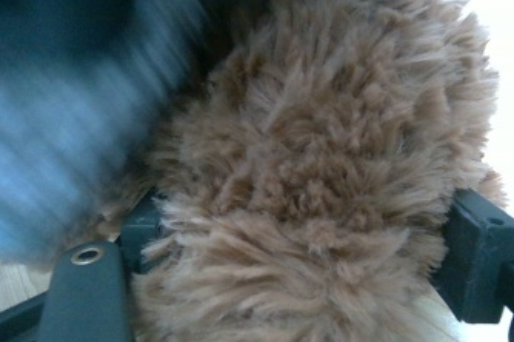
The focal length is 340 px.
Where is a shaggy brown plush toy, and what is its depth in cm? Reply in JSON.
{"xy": [314, 160], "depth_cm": 6.8}
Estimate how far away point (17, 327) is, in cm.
6.1
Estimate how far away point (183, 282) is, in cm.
6.8
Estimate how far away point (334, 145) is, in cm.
6.8
